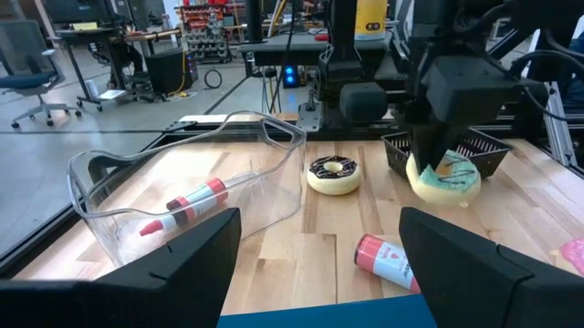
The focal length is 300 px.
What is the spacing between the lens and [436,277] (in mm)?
84

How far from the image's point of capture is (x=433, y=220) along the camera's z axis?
92 mm

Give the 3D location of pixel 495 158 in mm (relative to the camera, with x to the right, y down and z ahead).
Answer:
(287, -12, 418)

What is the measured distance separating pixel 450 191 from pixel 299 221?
0.596ft

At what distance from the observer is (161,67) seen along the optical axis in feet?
13.279

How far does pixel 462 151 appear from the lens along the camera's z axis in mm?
500

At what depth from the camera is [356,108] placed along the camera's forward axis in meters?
0.282

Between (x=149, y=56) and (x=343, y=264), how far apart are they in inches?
182.85

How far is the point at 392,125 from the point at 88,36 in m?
4.297

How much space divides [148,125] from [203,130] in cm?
305.6

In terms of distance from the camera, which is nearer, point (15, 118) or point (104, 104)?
point (15, 118)

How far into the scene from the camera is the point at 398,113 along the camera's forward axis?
0.300m

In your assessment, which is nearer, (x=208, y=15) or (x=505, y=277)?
(x=505, y=277)

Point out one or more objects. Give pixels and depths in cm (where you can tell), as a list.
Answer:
- black basket [456, 145]
- chocolate donut [333, 175]: 42.9 cm

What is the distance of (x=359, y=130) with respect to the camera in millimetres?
599

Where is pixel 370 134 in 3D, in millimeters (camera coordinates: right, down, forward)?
(154, -65, 596)

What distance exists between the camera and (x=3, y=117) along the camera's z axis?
3914 mm

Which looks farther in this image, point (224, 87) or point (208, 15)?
point (208, 15)
